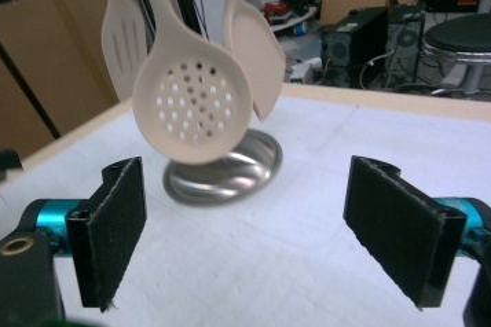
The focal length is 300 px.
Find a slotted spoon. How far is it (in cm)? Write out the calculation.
Position in the image: (191, 99)
Edge pixels: (180, 162), (204, 40)
Size in the image = sqrt((204 - 180)**2 + (162 - 40)**2) = 124 px
True size ~ 10.7 cm
Depth = focal length * true size / size in the image = 300 * 10.7 / 124 = 25.9 cm
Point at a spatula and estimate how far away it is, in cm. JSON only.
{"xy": [249, 40], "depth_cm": 28.2}
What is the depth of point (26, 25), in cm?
161.4
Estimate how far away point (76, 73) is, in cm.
185.3
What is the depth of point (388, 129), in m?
0.335
